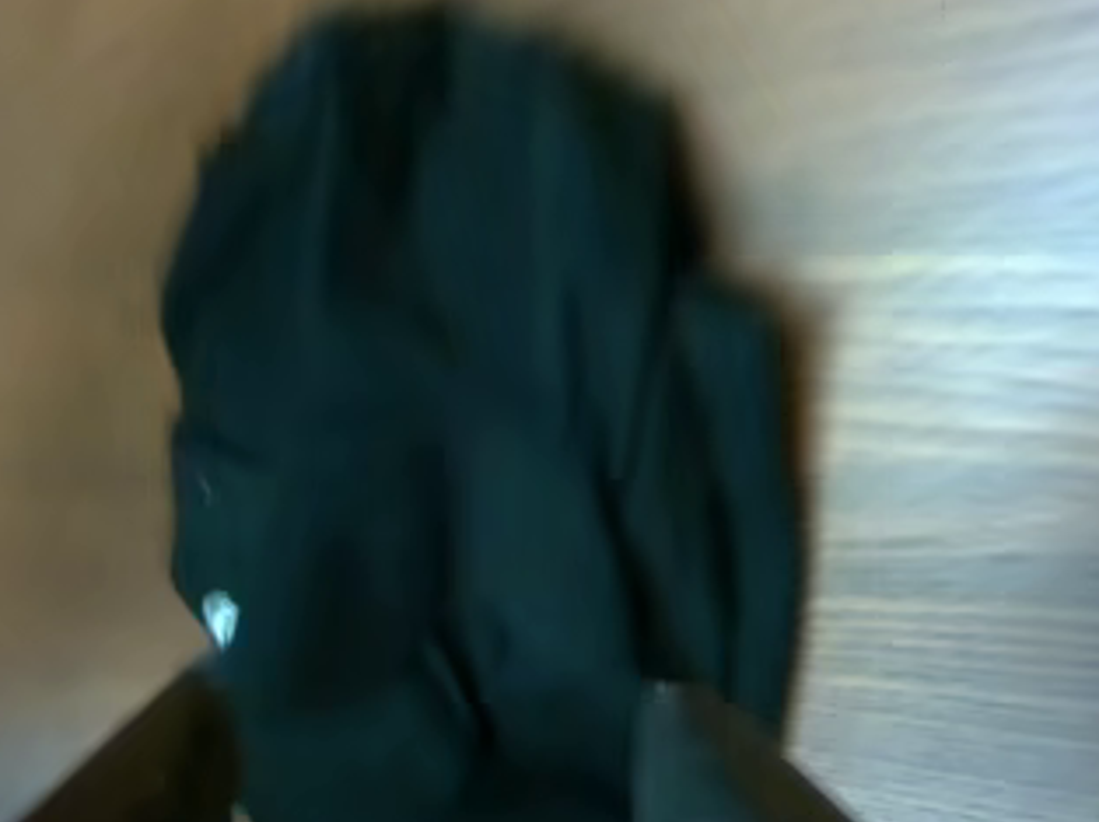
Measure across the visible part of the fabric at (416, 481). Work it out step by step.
Real span ≈ 18.0 cm
Edges: (177, 489), (789, 471)
Span in pixels = √((789 − 177)² + (489 − 471)²) = 612 px
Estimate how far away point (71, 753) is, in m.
0.494
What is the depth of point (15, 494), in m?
0.513
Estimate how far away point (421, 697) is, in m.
0.318
